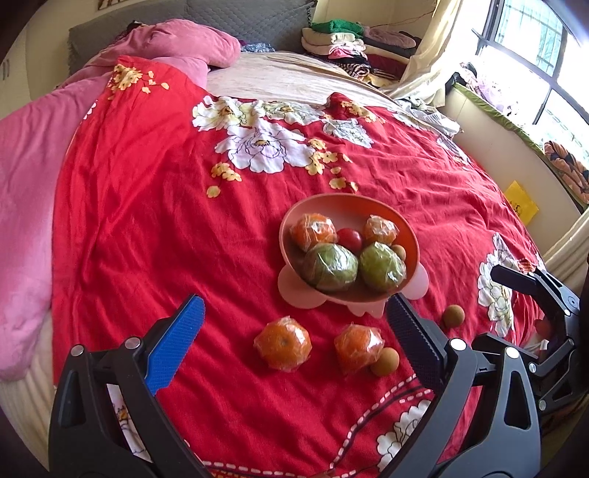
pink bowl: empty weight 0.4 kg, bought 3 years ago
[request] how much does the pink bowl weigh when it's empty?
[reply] the pink bowl weighs 0.4 kg when it's empty.
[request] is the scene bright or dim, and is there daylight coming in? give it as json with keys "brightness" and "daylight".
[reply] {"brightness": "bright", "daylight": true}
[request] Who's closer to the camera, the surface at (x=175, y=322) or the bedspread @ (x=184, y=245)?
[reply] The surface at (x=175, y=322) is nearer the lens.
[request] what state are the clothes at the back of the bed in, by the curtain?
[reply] folded and stacked
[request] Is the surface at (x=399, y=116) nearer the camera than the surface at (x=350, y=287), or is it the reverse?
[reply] the surface at (x=350, y=287)
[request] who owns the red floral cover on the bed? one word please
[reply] unknown
